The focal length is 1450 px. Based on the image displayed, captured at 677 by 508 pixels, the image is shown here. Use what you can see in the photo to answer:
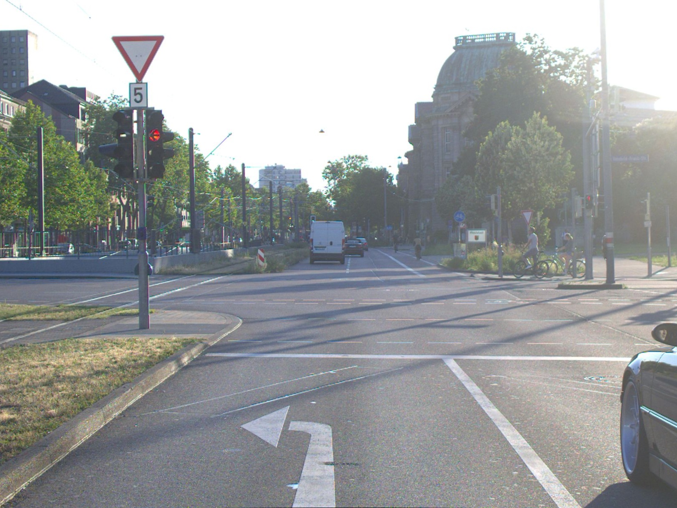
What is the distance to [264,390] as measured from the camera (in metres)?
14.0

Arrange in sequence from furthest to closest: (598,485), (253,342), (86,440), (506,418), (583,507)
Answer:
(253,342) → (506,418) → (86,440) → (598,485) → (583,507)

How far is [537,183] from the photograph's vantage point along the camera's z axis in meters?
69.2

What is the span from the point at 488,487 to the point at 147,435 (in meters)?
3.16

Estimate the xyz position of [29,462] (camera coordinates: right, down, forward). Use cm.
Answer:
(-187, 125, 876)

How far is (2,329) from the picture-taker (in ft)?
80.1

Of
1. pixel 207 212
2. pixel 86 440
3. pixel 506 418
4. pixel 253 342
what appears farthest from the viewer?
pixel 207 212

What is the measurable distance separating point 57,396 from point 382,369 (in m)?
4.94

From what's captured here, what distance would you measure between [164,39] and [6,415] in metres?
12.7

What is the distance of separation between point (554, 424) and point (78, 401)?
3.94m

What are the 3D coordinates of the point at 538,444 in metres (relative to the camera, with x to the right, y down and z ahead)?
(1.44, 1.36, 10.43)

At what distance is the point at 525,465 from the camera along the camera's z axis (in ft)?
31.3

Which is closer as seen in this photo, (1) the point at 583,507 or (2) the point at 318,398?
(1) the point at 583,507

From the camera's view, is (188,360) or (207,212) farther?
(207,212)

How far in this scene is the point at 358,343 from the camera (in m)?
20.4

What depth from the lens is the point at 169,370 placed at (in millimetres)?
14786

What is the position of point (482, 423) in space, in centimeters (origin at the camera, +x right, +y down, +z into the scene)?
(116, 134, 1162)

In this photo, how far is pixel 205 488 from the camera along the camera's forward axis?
28.1 ft

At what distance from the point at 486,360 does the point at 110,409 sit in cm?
731

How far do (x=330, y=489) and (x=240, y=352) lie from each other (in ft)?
33.4

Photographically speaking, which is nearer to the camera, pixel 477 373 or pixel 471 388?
pixel 471 388

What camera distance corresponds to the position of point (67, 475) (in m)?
9.01

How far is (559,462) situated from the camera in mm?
9644
